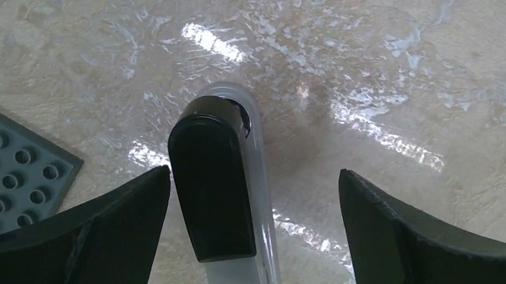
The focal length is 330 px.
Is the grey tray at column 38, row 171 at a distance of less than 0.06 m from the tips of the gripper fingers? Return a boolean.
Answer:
false
